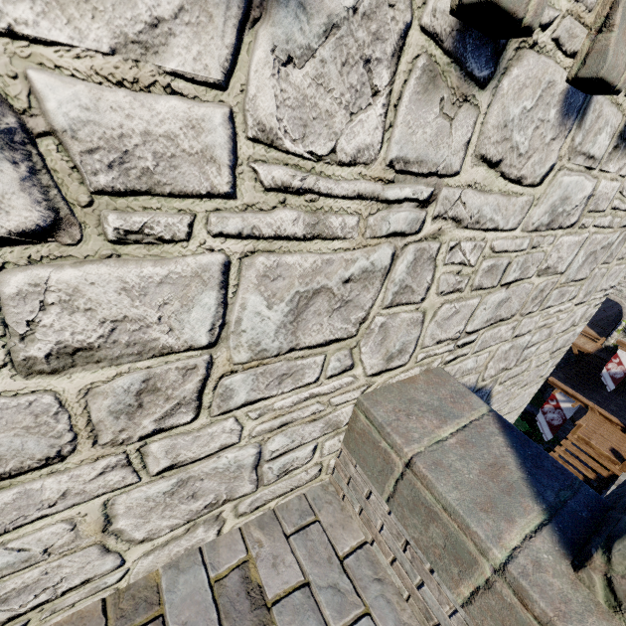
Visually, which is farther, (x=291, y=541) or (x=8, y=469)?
(x=291, y=541)

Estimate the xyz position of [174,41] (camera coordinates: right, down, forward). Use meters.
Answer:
(-0.35, -0.69, 0.80)

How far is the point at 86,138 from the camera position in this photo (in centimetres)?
82

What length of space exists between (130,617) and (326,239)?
247 centimetres

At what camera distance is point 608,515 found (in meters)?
1.73

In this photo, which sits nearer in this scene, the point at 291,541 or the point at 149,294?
the point at 149,294

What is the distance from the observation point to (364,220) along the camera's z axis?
145 centimetres

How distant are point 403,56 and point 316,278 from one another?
35.2 inches

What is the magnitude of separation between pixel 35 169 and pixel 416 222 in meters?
1.50

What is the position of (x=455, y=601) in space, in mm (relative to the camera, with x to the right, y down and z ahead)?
(817, 1648, 1818)

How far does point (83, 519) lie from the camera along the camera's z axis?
4.99 feet

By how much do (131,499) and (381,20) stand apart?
7.51 ft

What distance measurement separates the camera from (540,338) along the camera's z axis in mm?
4003

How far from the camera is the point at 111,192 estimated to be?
2.96 feet

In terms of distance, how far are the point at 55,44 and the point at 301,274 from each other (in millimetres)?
982

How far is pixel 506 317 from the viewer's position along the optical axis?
301cm

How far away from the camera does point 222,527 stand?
2267 mm

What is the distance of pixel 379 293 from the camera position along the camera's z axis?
5.88 ft

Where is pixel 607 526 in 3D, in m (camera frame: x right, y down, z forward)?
(1.44, 1.04, 1.55)

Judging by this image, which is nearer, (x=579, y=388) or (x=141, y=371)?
(x=141, y=371)

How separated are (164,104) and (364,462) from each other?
2.37 metres

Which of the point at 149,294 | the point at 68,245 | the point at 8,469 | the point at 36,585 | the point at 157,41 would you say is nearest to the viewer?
the point at 157,41

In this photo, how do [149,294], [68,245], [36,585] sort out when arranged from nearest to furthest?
[68,245] < [149,294] < [36,585]
